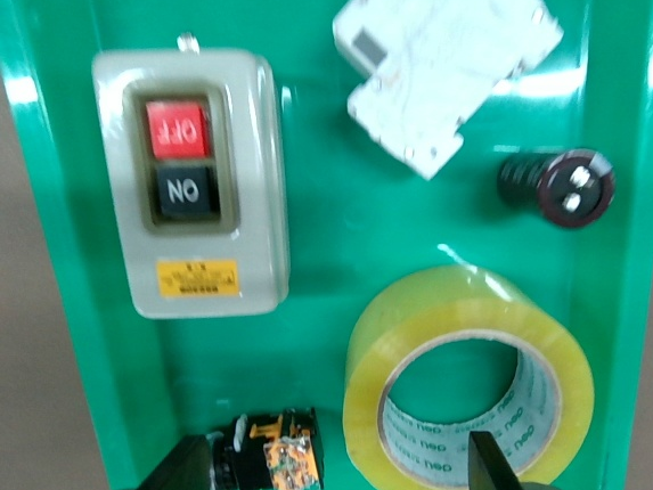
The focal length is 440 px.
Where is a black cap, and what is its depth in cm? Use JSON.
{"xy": [564, 188], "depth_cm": 16.5}
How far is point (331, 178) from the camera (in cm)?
20.7
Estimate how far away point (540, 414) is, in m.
0.209
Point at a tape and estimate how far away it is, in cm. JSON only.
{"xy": [388, 374], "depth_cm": 18.6}
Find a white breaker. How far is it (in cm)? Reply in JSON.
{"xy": [439, 71], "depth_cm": 16.4}
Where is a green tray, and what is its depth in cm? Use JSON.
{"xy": [343, 236], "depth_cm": 21.5}
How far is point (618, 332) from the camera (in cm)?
20.6
